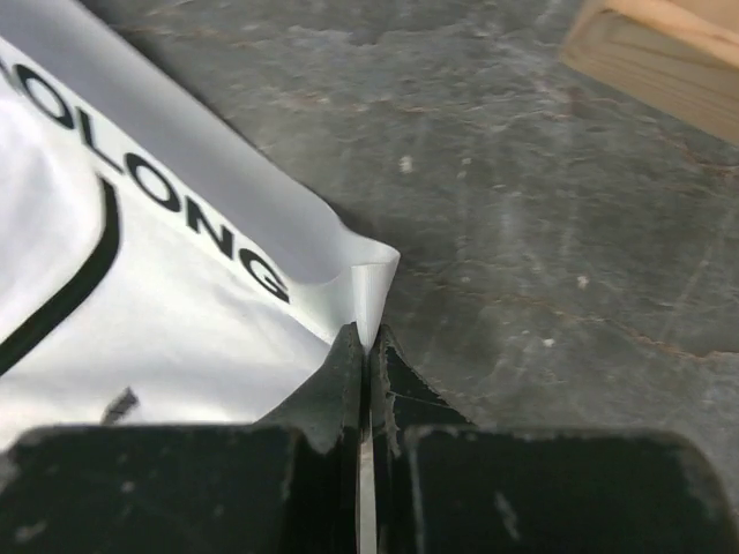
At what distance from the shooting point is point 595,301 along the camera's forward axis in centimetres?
17.0

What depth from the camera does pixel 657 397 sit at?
17.2 cm

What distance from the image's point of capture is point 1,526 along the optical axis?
3.0cm

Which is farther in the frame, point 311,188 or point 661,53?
point 311,188

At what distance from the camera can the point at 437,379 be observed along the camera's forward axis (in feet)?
0.593

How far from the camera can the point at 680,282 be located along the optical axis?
0.166 meters

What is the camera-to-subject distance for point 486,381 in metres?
0.179

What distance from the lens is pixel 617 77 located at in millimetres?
151

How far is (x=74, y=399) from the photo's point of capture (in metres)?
0.193

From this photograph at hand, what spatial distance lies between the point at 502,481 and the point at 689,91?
0.146 metres

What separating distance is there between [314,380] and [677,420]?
0.142 metres

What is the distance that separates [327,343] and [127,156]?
0.092 m

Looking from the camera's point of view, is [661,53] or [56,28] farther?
[56,28]

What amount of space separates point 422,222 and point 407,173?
0.017m

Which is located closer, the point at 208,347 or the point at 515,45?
the point at 515,45

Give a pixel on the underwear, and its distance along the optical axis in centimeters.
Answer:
[60, 231], 18.4 centimeters

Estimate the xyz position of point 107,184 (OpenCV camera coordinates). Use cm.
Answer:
(-9.4, -3.3, 17.9)

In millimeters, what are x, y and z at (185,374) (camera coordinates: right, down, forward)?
(-69, 37, 187)
